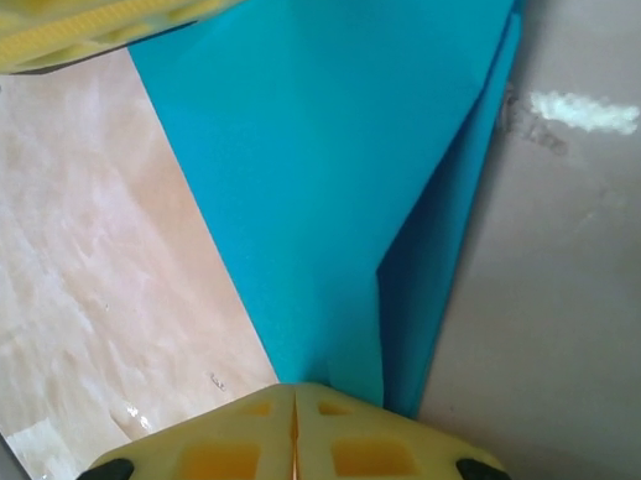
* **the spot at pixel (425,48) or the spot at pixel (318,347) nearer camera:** spot at pixel (425,48)
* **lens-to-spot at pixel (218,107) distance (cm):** 9
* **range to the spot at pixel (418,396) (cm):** 8
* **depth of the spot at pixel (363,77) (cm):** 7
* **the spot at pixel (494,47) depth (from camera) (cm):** 6
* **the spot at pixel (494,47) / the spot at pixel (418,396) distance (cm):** 5
